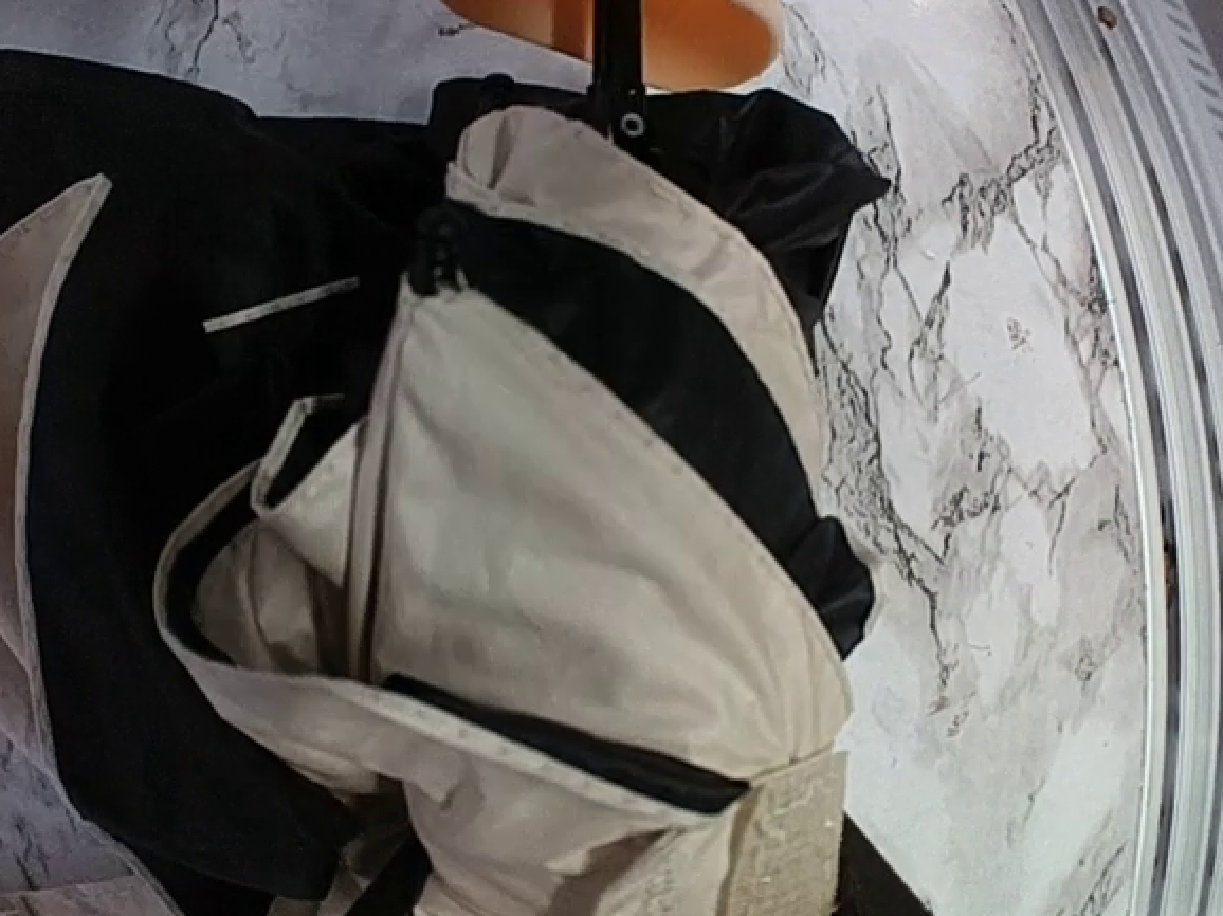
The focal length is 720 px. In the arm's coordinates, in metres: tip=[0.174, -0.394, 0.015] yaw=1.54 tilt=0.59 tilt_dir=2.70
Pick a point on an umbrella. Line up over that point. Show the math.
Umbrella: at (574, 532)
Where the gripper would land: (636, 830)
Gap right in the picture ≈ -0.015 m
Gap up in the picture ≈ 0.043 m
Picture right, in the arm's axes = (cos(yaw), sin(yaw)) = (cos(1.54), sin(1.54)) = (0.031, 1.000)
Picture up, in the arm's axes = (-sin(yaw), cos(yaw)) = (-1.000, 0.031)
Move = gap right × picture right + gap up × picture up = -0.015 × (0.031, 1.000) + 0.043 × (-1.000, 0.031) = (-0.043, -0.014) m
Target = tip + move = (0.174, -0.394) + (-0.043, -0.014) = (0.131, -0.408) m
Length of the move = √((-0.043)² + (-0.014)²) = 0.045 m
Lined up before the move (within 0.02 m)? 0.045 ≥ 0.02, so no
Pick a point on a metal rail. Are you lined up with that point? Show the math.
Metal rail: at (1209, 464)
Where the gripper would land: (636, 830)
Gap right in the picture ≈ 0.170 m
Gap up in the picture ≈ 0.055 m
Picture right, in the arm's axes = (cos(yaw), sin(yaw)) = (cos(1.54), sin(1.54)) = (0.031, 1.000)
Picture up, in the arm's axes = (-sin(yaw), cos(yaw)) = (-1.000, 0.031)
Move = gap right × picture right + gap up × picture up = 0.170 × (0.031, 1.000) + 0.055 × (-1.000, 0.031) = (-0.050, 0.172) m
Target = tip + move = (0.174, -0.394) + (-0.050, 0.172) = (0.124, -0.222) m
Length of the move = √((-0.050)² + 0.172²) = 0.179 m
Lined up (within 0.02 m)? 0.179 ≥ 0.02, so no
